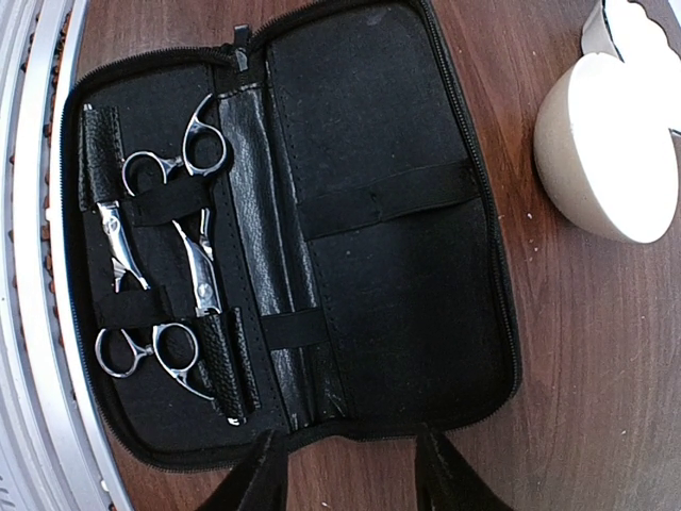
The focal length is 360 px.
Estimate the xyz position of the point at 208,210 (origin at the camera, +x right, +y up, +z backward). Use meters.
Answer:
(-0.065, 0.020, -0.163)

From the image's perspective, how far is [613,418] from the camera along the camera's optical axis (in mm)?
226

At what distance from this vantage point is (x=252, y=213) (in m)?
0.17

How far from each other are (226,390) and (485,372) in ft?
0.41

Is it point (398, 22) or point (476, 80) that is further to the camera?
point (476, 80)

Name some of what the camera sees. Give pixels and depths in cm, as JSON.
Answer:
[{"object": "open black zip case", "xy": [383, 213], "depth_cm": 16.0}, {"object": "plain bowl", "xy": [612, 149], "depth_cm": 15.1}]

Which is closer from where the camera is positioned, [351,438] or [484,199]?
[484,199]

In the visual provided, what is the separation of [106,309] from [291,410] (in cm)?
10.6

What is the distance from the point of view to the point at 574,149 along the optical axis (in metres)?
0.15

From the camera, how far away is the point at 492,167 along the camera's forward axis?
205mm

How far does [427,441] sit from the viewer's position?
86 mm

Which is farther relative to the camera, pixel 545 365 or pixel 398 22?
pixel 545 365

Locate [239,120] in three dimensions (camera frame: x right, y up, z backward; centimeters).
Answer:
(-5.4, 6.7, -17.0)

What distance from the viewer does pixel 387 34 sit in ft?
0.51

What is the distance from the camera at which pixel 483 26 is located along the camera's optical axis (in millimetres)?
211

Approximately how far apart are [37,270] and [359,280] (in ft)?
0.59

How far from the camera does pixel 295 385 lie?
0.17 meters

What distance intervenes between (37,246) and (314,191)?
0.16m
